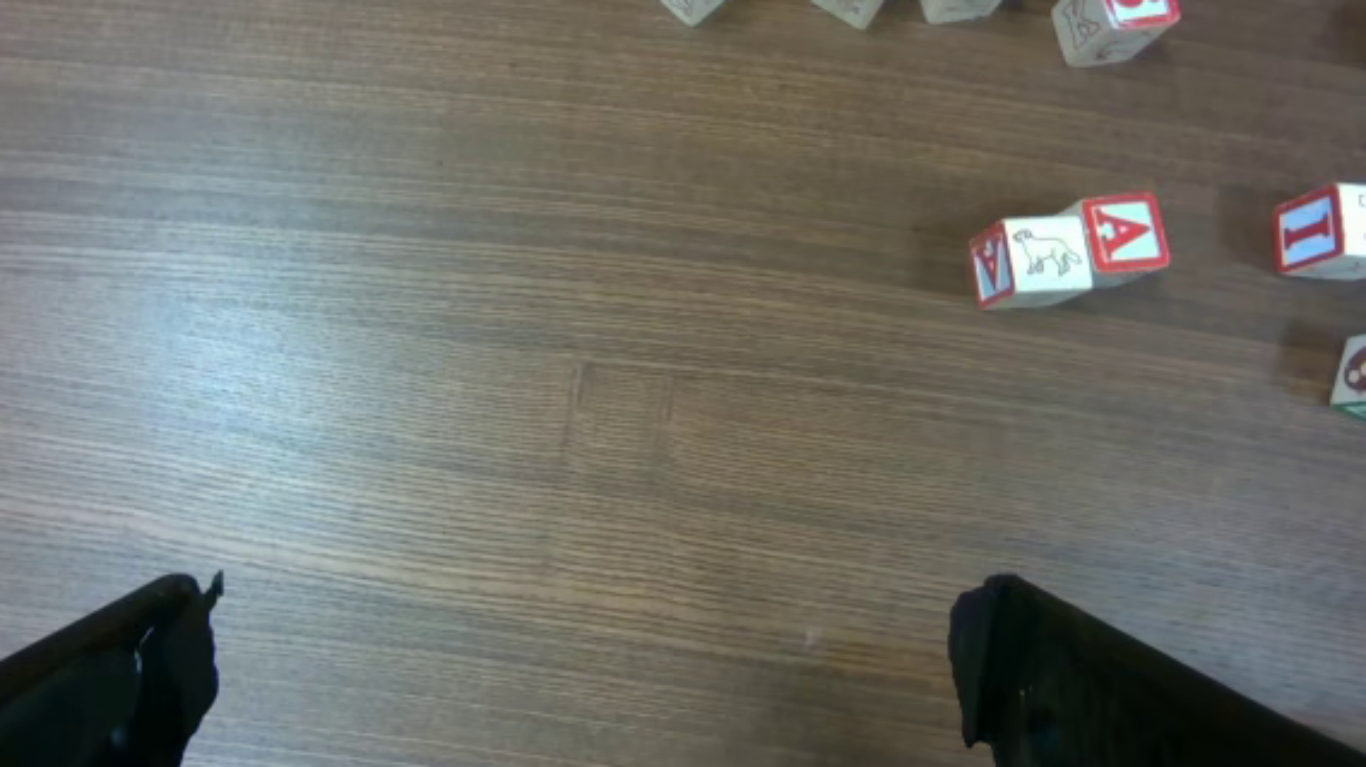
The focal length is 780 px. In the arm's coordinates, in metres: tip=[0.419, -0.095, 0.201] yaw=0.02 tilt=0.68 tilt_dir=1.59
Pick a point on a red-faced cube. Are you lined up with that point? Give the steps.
Red-faced cube: at (1321, 220)
Going straight down, the gripper lands at: (593, 549)
Offset right in the image: about 0.280 m
Offset up in the image: about 0.127 m
Image right, in the arm's axes = (cos(yaw), sin(yaw)) = (cos(0.02), sin(0.02)) = (1.000, 0.020)
Image up, in the arm's axes = (-sin(yaw), cos(yaw)) = (-0.020, 1.000)
Move = offset right * image right + offset up * image up = 0.280 * (1.000, 0.020) + 0.127 * (-0.020, 1.000) = (0.277, 0.133) m
Goal = tip + move = (0.419, -0.095) + (0.277, 0.133) = (0.696, 0.038) m
Length of the move = sqrt(0.277^2 + 0.133^2) = 0.307 m
Lined up (within 0.02 m)? 0.307 >= 0.02, so no
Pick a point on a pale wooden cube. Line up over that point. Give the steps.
Pale wooden cube: at (1032, 270)
Going straight down, the gripper lands at: (593, 549)
Offset right in the image: about 0.161 m
Offset up in the image: about 0.103 m
Image right, in the arm's axes = (cos(yaw), sin(yaw)) = (cos(0.02), sin(0.02)) = (1.000, 0.020)
Image up, in the arm's axes = (-sin(yaw), cos(yaw)) = (-0.020, 1.000)
Move = offset right * image right + offset up * image up = 0.161 * (1.000, 0.020) + 0.103 * (-0.020, 1.000) = (0.159, 0.106) m
Goal = tip + move = (0.419, -0.095) + (0.159, 0.106) = (0.578, 0.011) m
Length of the move = sqrt(0.159^2 + 0.106^2) = 0.191 m
Lined up before the move (within 0.02 m)? 0.191 >= 0.02, so no
